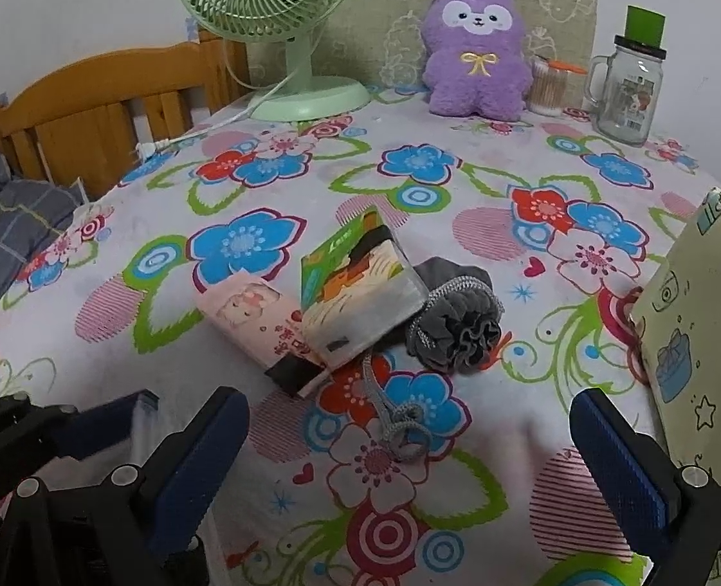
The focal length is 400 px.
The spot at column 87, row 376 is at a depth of 185mm.
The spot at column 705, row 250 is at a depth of 114mm.
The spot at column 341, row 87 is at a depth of 484mm.
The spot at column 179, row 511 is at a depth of 71mm.
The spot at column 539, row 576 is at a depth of 107mm.
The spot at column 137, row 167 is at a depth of 393mm.
